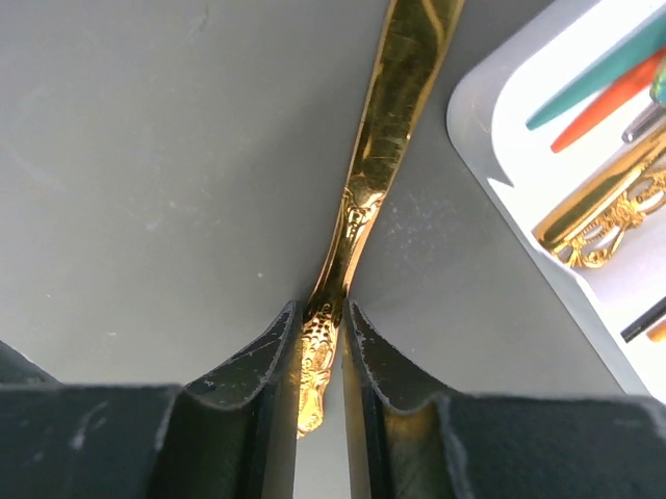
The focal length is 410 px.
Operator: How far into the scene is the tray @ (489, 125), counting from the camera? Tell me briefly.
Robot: Maybe 10.1 centimetres.
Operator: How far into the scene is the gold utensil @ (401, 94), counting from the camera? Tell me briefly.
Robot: Maybe 12.2 centimetres.
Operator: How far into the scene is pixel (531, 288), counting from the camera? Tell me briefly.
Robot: Maybe 15.2 centimetres.
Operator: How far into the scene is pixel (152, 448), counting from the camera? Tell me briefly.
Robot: Maybe 3.1 centimetres.
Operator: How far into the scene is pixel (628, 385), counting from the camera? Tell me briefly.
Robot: Maybe 15.4 centimetres.
